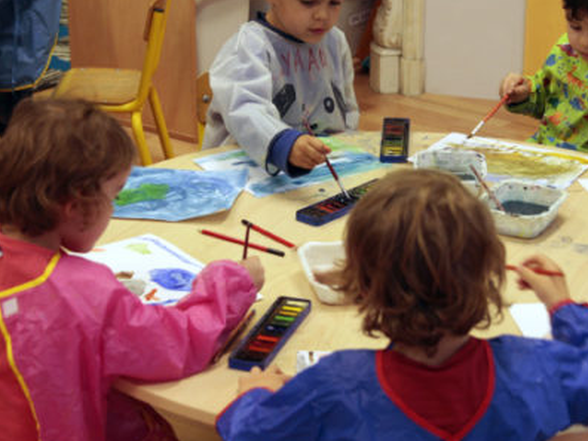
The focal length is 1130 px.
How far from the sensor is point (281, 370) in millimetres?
1539

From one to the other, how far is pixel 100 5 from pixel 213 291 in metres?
2.69

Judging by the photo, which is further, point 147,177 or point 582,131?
point 582,131

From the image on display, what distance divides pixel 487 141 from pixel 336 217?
55 centimetres

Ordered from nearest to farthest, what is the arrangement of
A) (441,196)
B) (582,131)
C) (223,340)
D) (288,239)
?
1. (441,196)
2. (223,340)
3. (288,239)
4. (582,131)

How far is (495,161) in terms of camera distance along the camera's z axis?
2.28 m

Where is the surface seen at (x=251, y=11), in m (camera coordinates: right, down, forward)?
(-0.16, -0.82, 4.37)

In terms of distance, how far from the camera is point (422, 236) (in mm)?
1258

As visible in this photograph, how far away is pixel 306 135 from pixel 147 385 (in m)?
0.74

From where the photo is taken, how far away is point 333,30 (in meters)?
2.61

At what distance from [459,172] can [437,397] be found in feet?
2.97

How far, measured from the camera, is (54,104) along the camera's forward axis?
1.53 metres

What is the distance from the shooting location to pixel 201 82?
118 inches

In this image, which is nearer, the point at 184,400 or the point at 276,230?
the point at 184,400

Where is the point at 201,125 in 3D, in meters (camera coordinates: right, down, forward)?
(-0.27, -0.27, 3.25)

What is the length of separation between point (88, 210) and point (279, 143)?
70 cm

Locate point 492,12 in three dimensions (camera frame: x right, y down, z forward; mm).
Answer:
(783, -821, 4399)

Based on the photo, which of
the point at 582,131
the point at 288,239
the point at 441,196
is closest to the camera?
the point at 441,196

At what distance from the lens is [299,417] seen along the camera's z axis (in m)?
1.35

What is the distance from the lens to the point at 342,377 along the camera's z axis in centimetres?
134

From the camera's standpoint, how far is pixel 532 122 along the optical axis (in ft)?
14.2

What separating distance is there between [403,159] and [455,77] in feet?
7.76

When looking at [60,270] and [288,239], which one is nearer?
[60,270]
